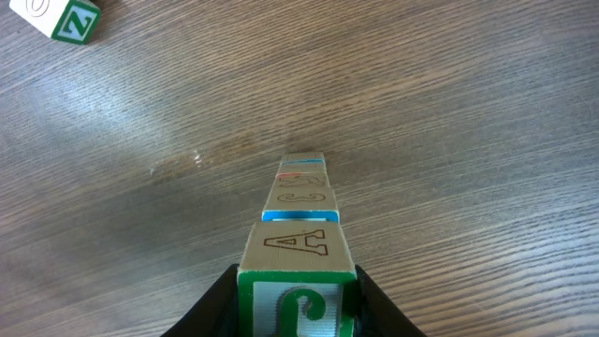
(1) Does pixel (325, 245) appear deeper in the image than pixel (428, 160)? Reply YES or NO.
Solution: NO
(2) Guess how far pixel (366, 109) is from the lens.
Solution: 8.8 in
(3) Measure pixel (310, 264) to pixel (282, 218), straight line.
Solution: 1.4 in
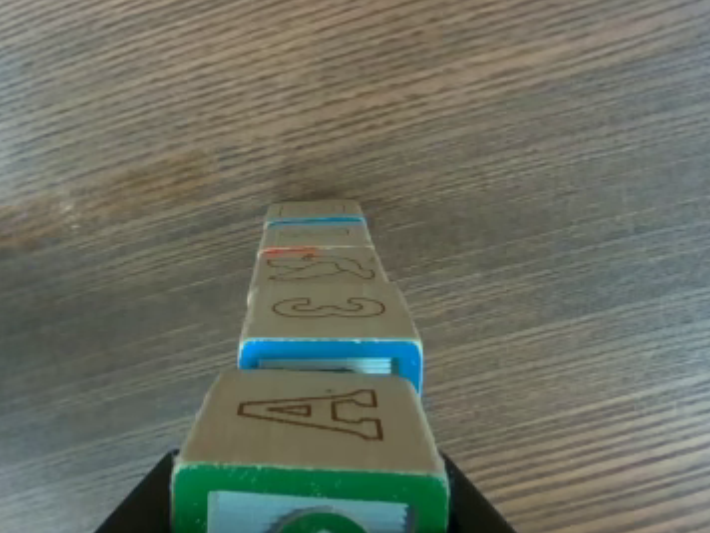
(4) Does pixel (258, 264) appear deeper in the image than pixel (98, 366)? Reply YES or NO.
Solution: NO
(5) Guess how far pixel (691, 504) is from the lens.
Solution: 10.3 in
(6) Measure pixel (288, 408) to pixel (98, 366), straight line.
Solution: 6.7 in
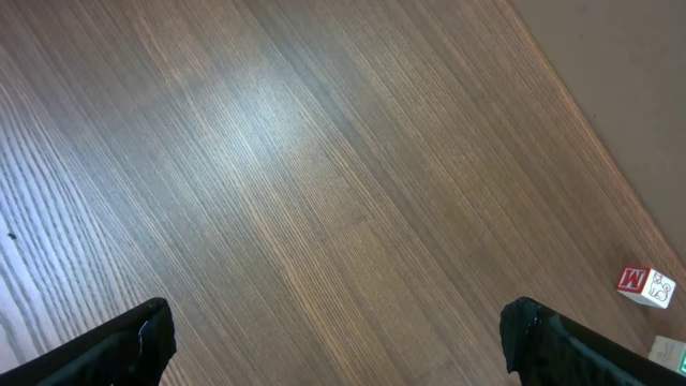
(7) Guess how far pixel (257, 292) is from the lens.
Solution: 13.1 in
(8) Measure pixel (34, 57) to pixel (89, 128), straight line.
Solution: 3.5 in
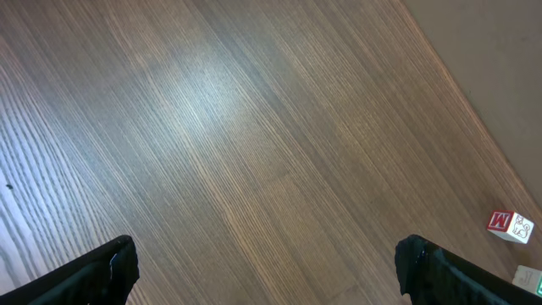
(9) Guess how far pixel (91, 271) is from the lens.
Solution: 2.8 in
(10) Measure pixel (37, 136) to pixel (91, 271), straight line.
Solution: 13.7 in
